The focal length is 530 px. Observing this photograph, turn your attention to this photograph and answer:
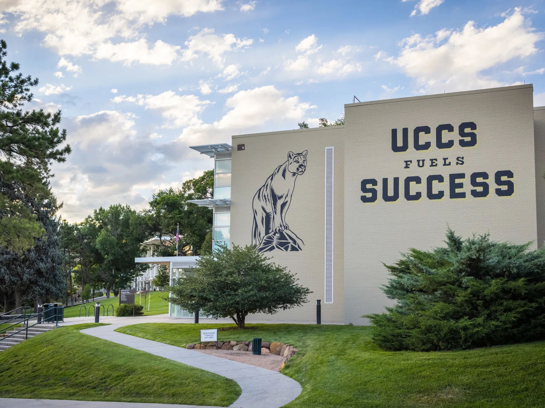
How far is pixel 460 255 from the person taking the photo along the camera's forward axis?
1292 cm

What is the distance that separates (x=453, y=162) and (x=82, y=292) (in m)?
54.8

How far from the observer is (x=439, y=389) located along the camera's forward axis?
31.4 ft

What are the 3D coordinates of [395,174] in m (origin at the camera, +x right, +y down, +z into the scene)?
(5.22, -1.25, 22.38)

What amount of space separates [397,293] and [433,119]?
9.86 metres

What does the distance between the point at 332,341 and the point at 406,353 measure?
3.84m

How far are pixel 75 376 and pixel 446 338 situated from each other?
1030cm

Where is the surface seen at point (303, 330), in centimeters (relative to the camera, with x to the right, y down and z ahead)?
(113, 457, 1909)

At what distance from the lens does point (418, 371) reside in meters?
10.5

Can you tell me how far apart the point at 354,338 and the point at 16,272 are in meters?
27.9

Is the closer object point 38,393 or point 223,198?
point 38,393

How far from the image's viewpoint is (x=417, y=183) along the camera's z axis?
2211cm

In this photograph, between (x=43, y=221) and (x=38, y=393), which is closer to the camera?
(x=38, y=393)

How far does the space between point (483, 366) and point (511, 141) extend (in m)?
13.4

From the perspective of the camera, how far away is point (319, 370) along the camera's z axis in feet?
40.6

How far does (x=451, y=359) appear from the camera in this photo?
1069cm

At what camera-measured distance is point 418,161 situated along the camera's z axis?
22.2 m

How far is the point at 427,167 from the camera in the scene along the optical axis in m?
22.1

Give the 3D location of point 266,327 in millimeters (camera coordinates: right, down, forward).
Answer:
(-234, 4770, 20328)

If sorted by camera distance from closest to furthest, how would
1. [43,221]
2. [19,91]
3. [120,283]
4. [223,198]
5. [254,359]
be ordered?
[254,359], [19,91], [223,198], [43,221], [120,283]

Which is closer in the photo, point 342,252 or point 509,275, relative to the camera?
point 509,275

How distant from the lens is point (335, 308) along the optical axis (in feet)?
81.9

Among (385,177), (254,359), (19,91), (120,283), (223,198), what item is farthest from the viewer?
(120,283)
